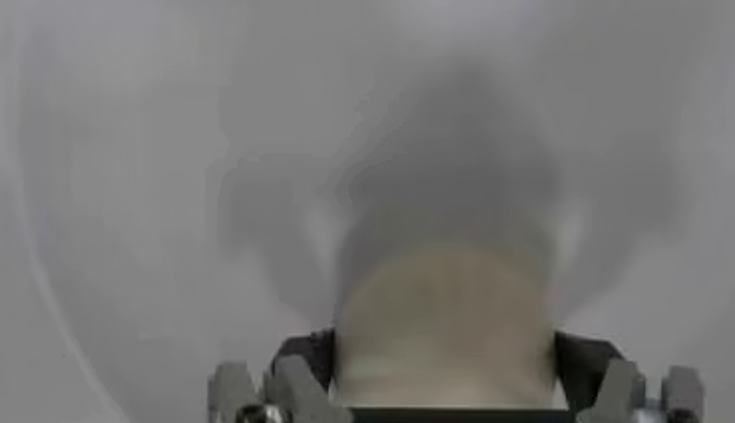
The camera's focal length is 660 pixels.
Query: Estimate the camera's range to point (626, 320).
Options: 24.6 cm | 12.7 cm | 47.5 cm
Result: 24.6 cm
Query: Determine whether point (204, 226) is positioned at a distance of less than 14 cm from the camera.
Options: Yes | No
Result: No
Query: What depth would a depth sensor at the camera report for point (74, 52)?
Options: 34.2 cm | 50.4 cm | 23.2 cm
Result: 23.2 cm
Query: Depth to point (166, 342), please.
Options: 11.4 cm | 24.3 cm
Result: 24.3 cm
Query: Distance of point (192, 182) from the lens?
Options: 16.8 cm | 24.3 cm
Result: 24.3 cm
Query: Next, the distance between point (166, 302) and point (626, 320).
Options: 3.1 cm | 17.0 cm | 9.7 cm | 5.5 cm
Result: 17.0 cm
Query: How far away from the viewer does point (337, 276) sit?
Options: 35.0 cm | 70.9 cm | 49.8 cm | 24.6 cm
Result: 24.6 cm
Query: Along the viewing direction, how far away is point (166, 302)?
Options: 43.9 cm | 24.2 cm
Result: 24.2 cm
